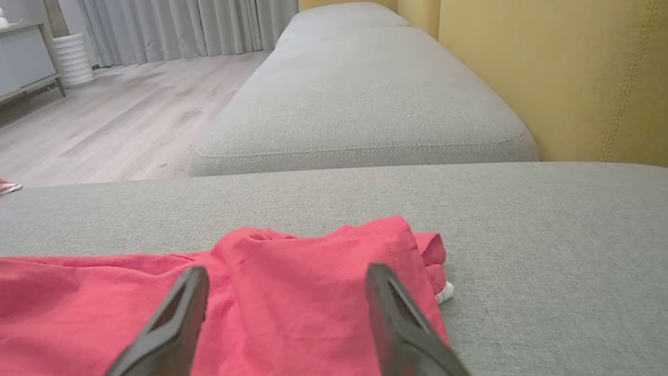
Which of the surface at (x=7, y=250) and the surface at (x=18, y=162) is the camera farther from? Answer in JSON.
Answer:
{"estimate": "surface at (x=18, y=162)"}
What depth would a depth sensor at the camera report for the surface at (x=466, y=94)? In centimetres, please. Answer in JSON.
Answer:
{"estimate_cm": 73.6}
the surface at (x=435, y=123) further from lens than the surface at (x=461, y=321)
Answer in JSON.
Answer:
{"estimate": true}
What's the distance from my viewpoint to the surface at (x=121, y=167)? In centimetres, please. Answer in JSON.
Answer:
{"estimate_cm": 150.0}
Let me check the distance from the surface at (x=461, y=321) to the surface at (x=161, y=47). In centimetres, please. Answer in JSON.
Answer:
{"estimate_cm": 409.2}
